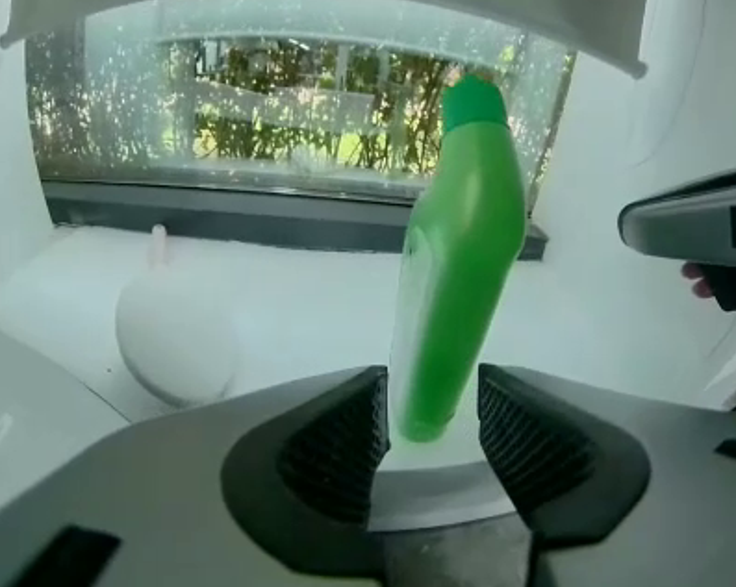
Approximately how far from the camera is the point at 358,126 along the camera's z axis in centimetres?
52.6

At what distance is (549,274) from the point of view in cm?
39.1

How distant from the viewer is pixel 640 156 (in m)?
0.20

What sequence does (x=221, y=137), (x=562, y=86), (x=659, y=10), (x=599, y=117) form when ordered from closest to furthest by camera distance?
(x=659, y=10)
(x=599, y=117)
(x=562, y=86)
(x=221, y=137)

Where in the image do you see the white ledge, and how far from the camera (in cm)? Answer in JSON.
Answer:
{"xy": [275, 300], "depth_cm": 34.5}

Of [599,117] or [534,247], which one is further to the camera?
[534,247]

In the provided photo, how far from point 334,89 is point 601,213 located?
54.3cm

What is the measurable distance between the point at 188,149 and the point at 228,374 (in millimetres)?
568

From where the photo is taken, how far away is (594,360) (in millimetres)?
273

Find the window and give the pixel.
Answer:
(275, 112)

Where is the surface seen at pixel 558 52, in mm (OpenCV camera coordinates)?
(303, -400, 284)

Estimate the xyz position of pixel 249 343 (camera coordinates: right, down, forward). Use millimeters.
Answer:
(-123, 53, 298)

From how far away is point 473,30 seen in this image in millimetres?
354

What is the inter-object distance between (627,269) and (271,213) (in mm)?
499

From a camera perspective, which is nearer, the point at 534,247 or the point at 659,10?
the point at 659,10

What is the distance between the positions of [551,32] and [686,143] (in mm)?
187

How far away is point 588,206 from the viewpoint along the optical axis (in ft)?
0.99

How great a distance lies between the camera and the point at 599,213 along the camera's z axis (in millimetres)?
282

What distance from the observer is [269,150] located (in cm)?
56.0
